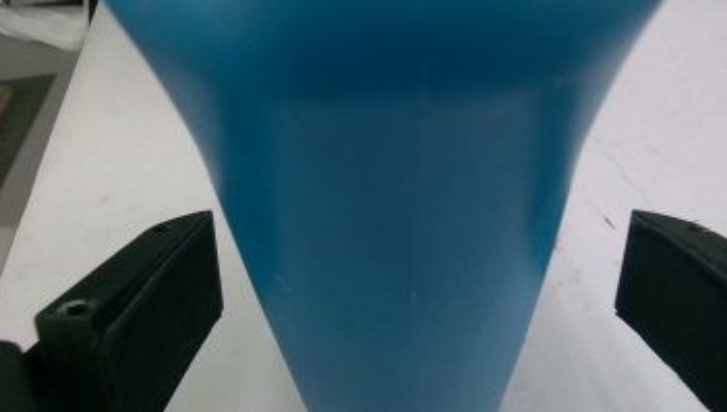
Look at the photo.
Let me know the depth of point [61, 46]. In cm, please. Reply in plain English. The camera's distance to point [61, 46] comes out to 166.6 cm.
Now find how far point [189, 150] is from point [614, 179]. In cm, please. Reply in plain English. The distance of point [614, 179] from point [189, 150] is about 22.8 cm.
Depth to point [110, 365], please. In cm, please. Reply in plain English. In camera coordinates, point [110, 365] has a depth of 6.1 cm.
What is the depth value of point [614, 179], in cm? Reply in plain English. Point [614, 179] appears at a camera distance of 22.2 cm.
